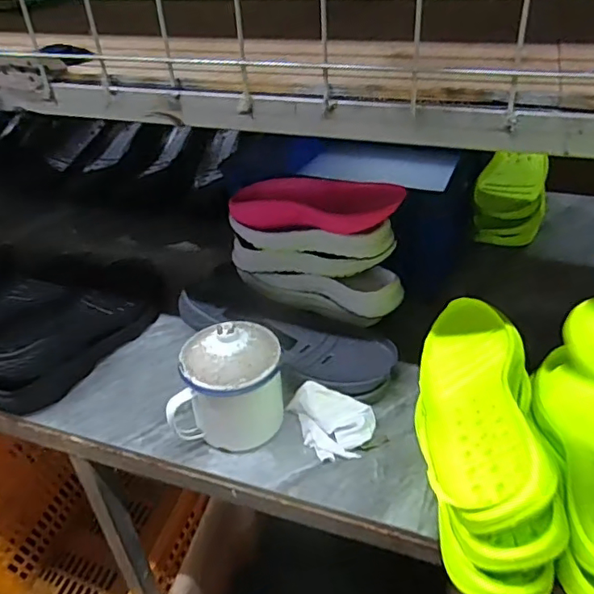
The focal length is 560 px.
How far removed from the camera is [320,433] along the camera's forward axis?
0.609 m

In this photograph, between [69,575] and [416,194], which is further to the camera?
[69,575]

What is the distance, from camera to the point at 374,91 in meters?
0.419

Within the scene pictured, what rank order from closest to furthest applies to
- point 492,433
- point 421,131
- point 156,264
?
point 421,131 → point 492,433 → point 156,264

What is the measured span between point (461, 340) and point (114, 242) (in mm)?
669

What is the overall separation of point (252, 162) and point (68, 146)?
634 mm

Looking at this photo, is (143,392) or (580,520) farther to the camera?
(143,392)

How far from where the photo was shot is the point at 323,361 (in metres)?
0.673

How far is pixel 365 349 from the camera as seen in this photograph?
68.0cm

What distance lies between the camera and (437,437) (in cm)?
49.6

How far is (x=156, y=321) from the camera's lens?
0.811m

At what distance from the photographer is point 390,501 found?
546 mm

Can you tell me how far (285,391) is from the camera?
645 millimetres

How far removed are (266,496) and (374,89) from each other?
0.404 metres

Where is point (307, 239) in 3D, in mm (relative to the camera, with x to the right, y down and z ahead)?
(14, -75, 719)

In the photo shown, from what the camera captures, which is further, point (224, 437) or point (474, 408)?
point (224, 437)

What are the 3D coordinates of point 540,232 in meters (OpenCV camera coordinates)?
(0.427, -0.114, 0.964)

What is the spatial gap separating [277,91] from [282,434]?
36.7 cm

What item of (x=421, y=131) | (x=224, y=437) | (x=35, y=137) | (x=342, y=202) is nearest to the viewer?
(x=421, y=131)

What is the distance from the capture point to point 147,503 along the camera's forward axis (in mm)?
1370

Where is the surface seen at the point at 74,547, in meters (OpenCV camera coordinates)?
(-0.557, 0.628, 1.418)

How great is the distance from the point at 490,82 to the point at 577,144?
75mm

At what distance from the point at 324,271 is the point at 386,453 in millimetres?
247
